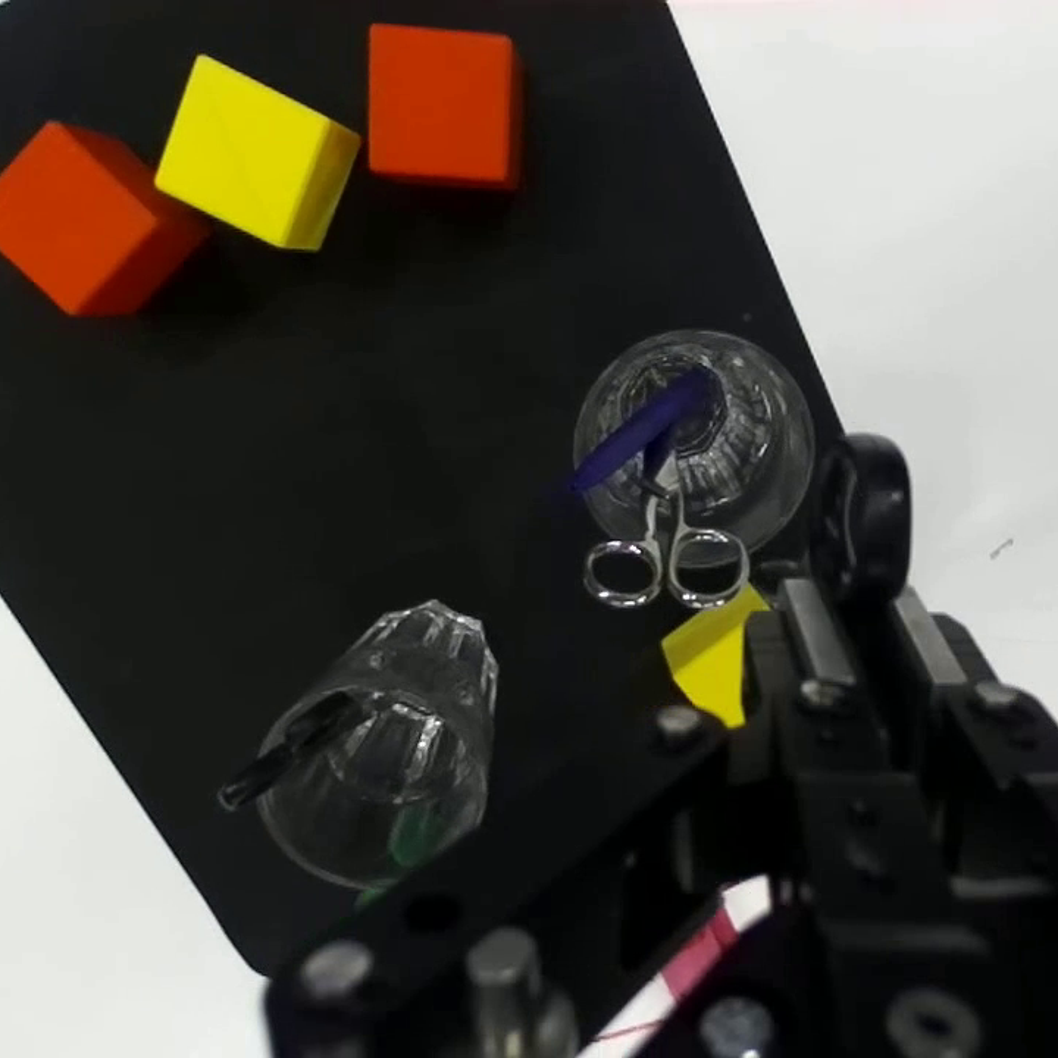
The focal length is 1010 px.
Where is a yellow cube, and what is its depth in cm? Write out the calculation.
Location: (260, 156)
Endpoints: (224, 222), (285, 96)
Size in the image = √((285 - 224)² + (222 - 96)²) = 140 px
Real size ≈ 5.0 cm
Depth = focal length · real size / size in the image = 1010 · 5.0 / 140 = 36.1 cm
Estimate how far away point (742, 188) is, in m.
0.420
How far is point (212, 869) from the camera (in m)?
0.487
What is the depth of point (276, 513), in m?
0.444
